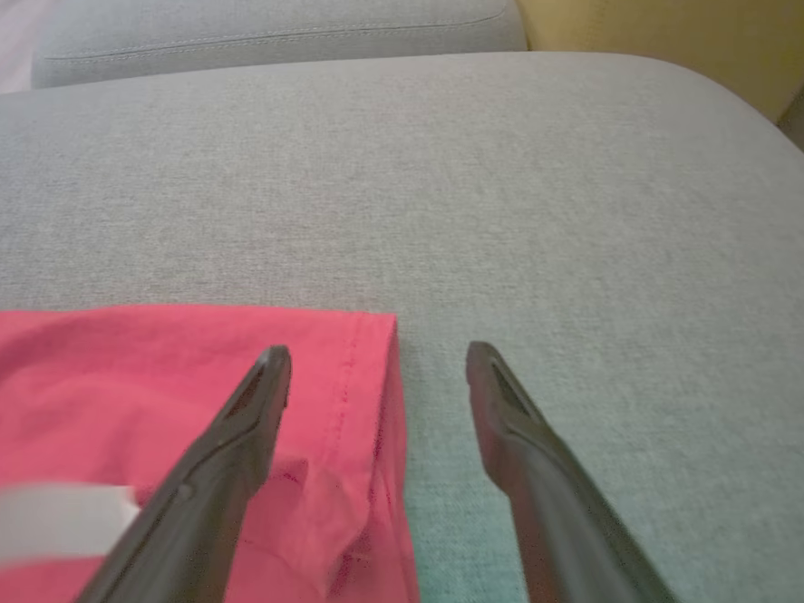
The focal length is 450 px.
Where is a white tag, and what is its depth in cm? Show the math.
Pixel: (50, 520)
Edge pixels: (57, 484), (66, 556)
Apparent span = √((66 - 57)² + (556 - 484)²) = 73 px
Actual span ≈ 2.2 cm
Distance = focal length × actual span / apparent span = 450 × 2.2 / 73 = 13.6 cm
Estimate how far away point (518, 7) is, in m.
0.486
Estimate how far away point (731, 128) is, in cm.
27.7
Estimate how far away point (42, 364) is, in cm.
15.9
